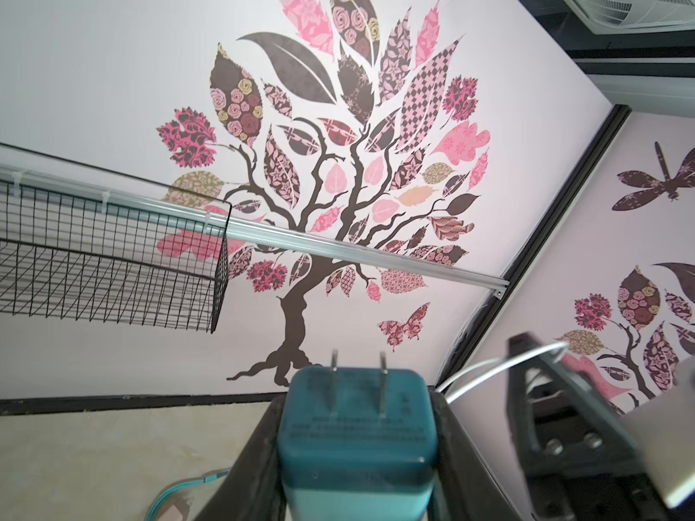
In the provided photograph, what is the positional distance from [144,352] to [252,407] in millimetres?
263

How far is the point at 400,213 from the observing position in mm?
673

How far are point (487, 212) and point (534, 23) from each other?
0.381 meters

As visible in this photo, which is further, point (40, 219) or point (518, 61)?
point (518, 61)

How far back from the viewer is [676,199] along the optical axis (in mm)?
626

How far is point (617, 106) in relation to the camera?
72.3 centimetres

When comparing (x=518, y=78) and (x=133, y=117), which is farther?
(x=518, y=78)

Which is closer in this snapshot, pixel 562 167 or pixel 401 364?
pixel 562 167

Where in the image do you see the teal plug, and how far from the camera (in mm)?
(355, 433), 74 mm

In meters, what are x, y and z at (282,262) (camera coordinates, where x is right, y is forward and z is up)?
(-0.139, 0.634, -0.002)

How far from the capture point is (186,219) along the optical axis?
1.567ft

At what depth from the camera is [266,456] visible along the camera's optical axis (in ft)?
0.231

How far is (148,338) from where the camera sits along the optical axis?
604 mm

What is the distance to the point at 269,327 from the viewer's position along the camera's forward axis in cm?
71.1

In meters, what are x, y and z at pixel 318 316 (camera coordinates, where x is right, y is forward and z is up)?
(-0.072, 0.752, -0.132)

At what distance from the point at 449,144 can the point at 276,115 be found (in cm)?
36.7

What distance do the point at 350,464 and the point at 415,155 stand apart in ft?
1.999

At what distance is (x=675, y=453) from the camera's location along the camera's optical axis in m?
0.171
